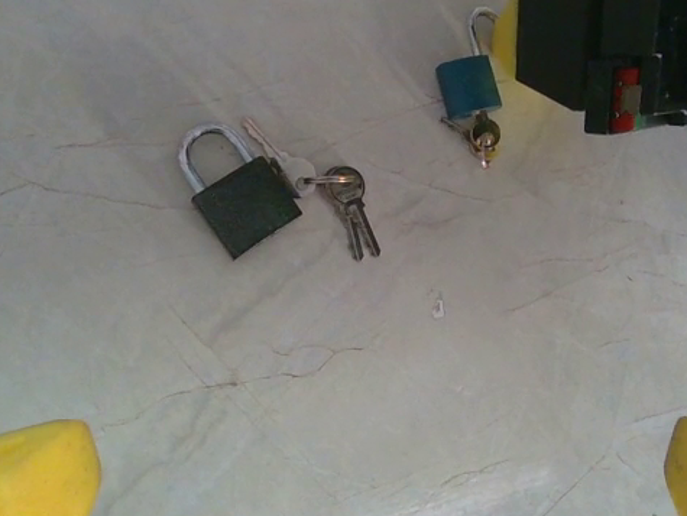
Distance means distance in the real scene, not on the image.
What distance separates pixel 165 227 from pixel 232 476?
9.6cm

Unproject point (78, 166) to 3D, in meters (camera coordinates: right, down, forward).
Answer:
(-0.097, -0.034, 0.212)

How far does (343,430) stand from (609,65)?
0.164 m

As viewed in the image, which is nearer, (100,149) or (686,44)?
(686,44)

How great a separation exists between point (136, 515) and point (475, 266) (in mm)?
162

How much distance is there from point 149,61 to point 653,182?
0.790 ft

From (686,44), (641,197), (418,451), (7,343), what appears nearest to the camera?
(686,44)

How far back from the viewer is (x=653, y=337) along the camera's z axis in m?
0.267

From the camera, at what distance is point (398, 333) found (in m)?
0.236

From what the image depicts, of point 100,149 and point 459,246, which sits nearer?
point 100,149

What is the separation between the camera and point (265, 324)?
223 mm

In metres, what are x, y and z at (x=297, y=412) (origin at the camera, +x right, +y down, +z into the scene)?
(-0.018, 0.060, 0.223)

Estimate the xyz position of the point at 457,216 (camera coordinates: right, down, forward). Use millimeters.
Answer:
(50, -19, 247)

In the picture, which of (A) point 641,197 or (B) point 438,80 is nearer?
(B) point 438,80

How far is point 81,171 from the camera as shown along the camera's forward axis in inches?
8.36

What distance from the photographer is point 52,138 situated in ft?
0.692

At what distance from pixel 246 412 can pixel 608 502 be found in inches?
6.61

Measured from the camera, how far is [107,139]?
8.49 inches

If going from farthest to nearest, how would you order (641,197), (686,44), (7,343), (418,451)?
(641,197), (418,451), (7,343), (686,44)

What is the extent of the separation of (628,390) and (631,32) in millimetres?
170

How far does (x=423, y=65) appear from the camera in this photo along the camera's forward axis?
25.0 cm

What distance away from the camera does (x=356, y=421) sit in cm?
22.9

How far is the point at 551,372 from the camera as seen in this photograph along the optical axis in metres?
0.252
